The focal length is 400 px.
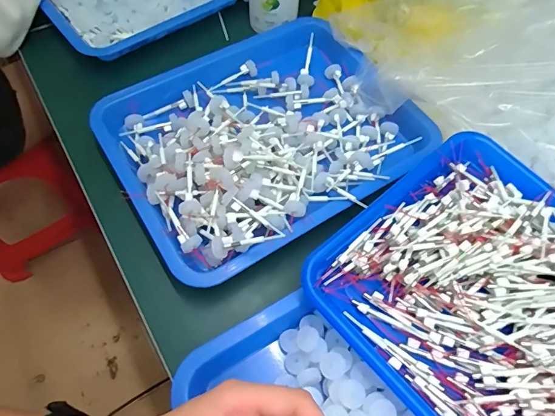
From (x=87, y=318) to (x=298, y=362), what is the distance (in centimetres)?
96.4

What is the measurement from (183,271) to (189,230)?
0.131 ft

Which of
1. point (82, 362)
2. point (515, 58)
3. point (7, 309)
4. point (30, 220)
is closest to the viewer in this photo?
point (515, 58)

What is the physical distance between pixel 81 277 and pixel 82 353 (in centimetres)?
21.8

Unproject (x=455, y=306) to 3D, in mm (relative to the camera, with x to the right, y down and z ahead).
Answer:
(148, 82, 336)

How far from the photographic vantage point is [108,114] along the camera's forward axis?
46.2 centimetres

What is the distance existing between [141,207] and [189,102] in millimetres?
160

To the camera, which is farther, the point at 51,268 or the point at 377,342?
the point at 51,268

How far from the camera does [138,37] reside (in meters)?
0.52

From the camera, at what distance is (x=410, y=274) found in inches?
13.21

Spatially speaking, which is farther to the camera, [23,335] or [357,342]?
[23,335]

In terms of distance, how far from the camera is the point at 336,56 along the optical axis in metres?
0.52

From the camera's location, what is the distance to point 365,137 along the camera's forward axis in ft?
1.56

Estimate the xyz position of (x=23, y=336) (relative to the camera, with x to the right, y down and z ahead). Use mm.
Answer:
(-723, 368, 1150)

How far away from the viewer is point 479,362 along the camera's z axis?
1.047 ft

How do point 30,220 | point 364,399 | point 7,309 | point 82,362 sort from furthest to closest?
1. point 30,220
2. point 7,309
3. point 82,362
4. point 364,399

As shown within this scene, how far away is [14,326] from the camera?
1158 millimetres

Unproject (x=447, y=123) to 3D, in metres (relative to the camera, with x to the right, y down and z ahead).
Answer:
(0.192, -0.096, 0.455)

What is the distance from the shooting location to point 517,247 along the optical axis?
1.123 ft

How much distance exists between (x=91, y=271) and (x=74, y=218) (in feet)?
0.57

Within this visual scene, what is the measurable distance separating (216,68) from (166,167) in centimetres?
16.9

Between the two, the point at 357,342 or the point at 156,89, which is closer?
the point at 357,342

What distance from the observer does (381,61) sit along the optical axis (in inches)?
19.80
